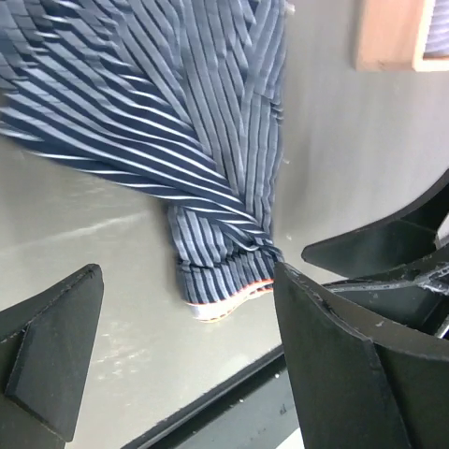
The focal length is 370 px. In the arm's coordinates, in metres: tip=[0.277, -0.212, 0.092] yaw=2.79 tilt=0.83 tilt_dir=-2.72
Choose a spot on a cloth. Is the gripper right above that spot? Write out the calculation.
Cloth: at (152, 95)
Where the gripper would land: (102, 223)
Gap right in the picture: about 0.022 m
Gap up in the picture: about 0.069 m
Picture right, in the arm's axes = (cos(yaw), sin(yaw)) = (cos(2.79), sin(2.79)) = (-0.939, 0.344)
Picture up, in the arm's axes = (-sin(yaw), cos(yaw)) = (-0.344, -0.939)
Move = gap right * picture right + gap up * picture up = 0.022 * (-0.939, 0.344) + 0.069 * (-0.344, -0.939) = (-0.044, -0.057) m
New position = tip + move = (0.277, -0.212) + (-0.044, -0.057) = (0.233, -0.269) m
Length of the move = sqrt((-0.044)^2 + (-0.057)^2) = 0.072 m
Lined up (within 0.02 m)? 0.072 >= 0.02, so no
